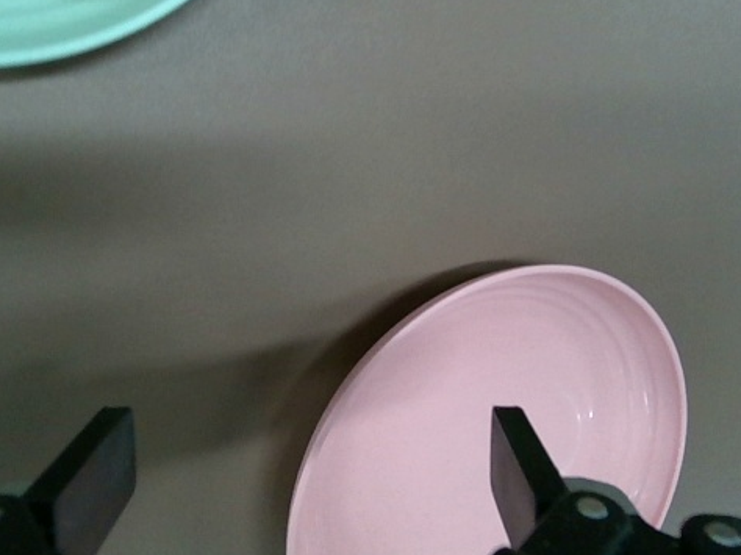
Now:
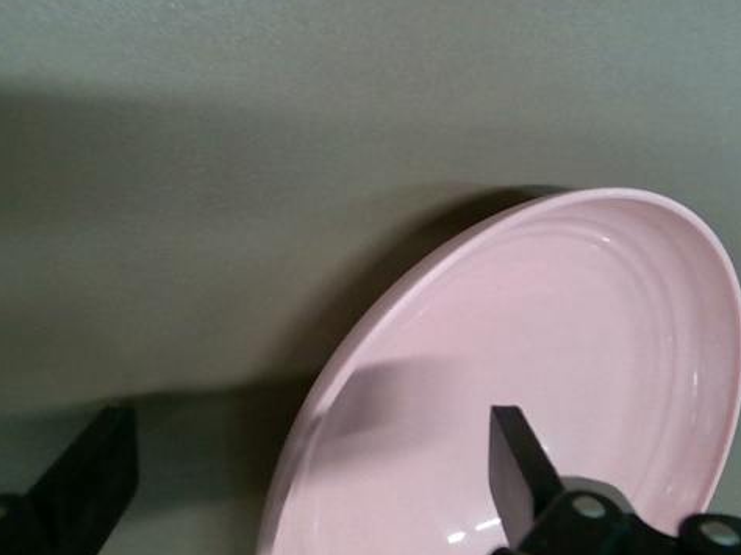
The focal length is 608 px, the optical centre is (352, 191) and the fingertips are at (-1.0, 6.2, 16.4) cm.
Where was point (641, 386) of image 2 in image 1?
[604, 407]
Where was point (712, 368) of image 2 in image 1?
[660, 399]
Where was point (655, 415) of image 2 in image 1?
[620, 429]
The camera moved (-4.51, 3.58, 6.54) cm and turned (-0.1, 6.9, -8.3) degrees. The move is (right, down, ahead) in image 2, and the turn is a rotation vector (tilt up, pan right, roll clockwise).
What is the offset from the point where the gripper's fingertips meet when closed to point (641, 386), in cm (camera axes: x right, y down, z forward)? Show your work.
In image 1: (604, 407)
Lens distortion: small
Without the rotation = (604, 407) rotated by (0.1, -6.9, 8.3) degrees = (490, 425)
Disparity in x = 490 - 641 = -151 px
Pixels from centre = 490 - 352 = 138 px
Depth = (focal length * move right - pixels from centre * move ahead) / disparity = (608 * (-4.51) - 138 * 6.54) / (-151) = (-2742.08 - 902.52) / (-151) = -3644.6 / (-151) = 24.1 cm
Right of the camera ~ 11.6 cm
Down from the camera ~ 7.8 cm
From the fingertips = (right, down, depth) - fingertips = (11.6, 7.8, 24.1) - (-1.0, 6.2, 16.4) = (12.6, 1.6, 7.7) cm
Between the fingers? no
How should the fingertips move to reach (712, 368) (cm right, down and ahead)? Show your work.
In image 1: (660, 399)
Lens distortion: small
Without the rotation = (660, 399) rotated by (0.1, -6.9, 8.3) degrees = (542, 423)
Disparity in x = 542 - 712 = -170 px
Pixels from centre = 542 - 352 = 190 px
Depth = (focal length * move right - pixels from centre * move ahead) / disparity = (608 * (-4.51) - 190 * 6.54) / (-170) = (-2742.08 - 1242.6) / (-170) = -3984.68 / (-170) = 23.4 cm
Right of the camera ~ 14.0 cm
Down from the camera ~ 6.9 cm
From the fingertips = (right, down, depth) - fingertips = (14.0, 6.9, 23.4) - (-1.0, 6.2, 16.4) = (15.0, 0.7, 7.0) cm
Between the fingers? no
